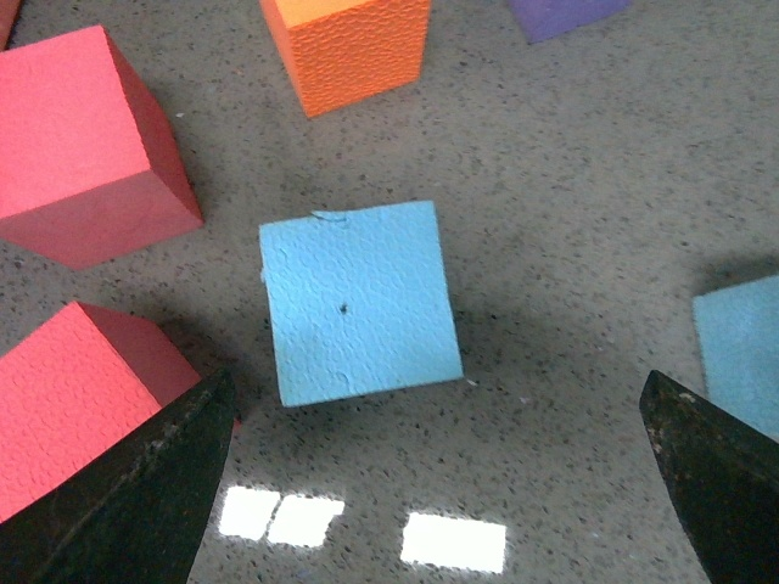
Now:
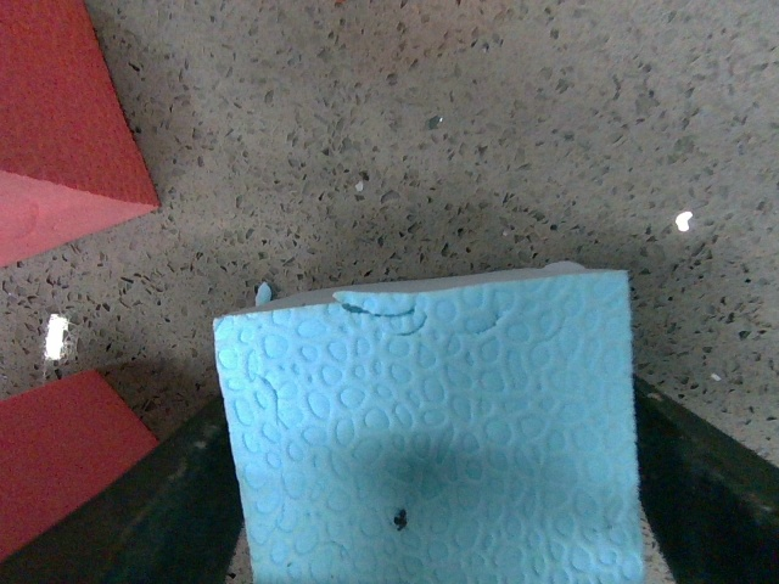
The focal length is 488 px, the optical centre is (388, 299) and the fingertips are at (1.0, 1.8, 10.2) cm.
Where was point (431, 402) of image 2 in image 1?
[354, 256]
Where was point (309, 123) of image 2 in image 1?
[292, 178]
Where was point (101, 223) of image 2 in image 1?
[170, 231]
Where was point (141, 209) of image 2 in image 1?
[194, 224]
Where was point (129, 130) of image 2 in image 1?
[188, 183]
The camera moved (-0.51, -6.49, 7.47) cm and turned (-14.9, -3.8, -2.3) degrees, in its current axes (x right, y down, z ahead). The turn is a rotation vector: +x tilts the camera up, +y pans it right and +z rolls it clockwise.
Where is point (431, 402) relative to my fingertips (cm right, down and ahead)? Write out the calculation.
Match in image 1: (354, 256)
Lens distortion: small
Without the rotation = (354, 256) rotated by (14.9, 3.8, 2.3) degrees = (390, 121)
Parallax in y = 121 - 402 = -281 px
Pixels from centre = 121 - 299 = -178 px
Depth = (focal length * move down - pixels from centre * move ahead) / parallax = (488 * (-6.49) - (-178) * 7.47) / (-281) = (-3167.12 - (-1329.66)) / (-281) = -1837.46 / (-281) = 6.5 cm
Right of the camera = (x - centre x) * depth / focal length = (431 - 388) * 6.5 / 488 = 0.6 cm
Down from the camera = (y - centre y) * depth / focal length = (402 - 299) * 6.5 / 488 = 1.4 cm
Offset = (right, down, depth) - fingertips = (0.6, 1.4, 6.5) - (1.0, 1.8, 10.2) = (-0.4, -0.4, -3.7) cm
Between the fingers? no
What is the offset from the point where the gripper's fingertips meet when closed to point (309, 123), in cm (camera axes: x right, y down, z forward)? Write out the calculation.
Match in image 1: (292, 178)
Lens distortion: small
Without the rotation = (292, 178) rotated by (14.9, 3.8, 2.3) degrees = (325, 29)
Parallax in y = 29 - 123 = -94 px
Pixels from centre = 29 - 299 = -270 px
Depth = (focal length * move down - pixels from centre * move ahead) / parallax = (488 * (-6.49) - (-270) * 7.47) / (-94) = (-3167.12 - (-2016.9)) / (-94) = -1150.22 / (-94) = 12.2 cm
Right of the camera = (x - centre x) * depth / focal length = (309 - 388) * 12.2 / 488 = -2.0 cm
Down from the camera = (y - centre y) * depth / focal length = (123 - 299) * 12.2 / 488 = -4.4 cm
Offset = (right, down, depth) - fingertips = (-2.0, -4.4, 12.2) - (1.0, 1.8, 10.2) = (-3.0, -6.2, 2.0) cm
Between the fingers? no
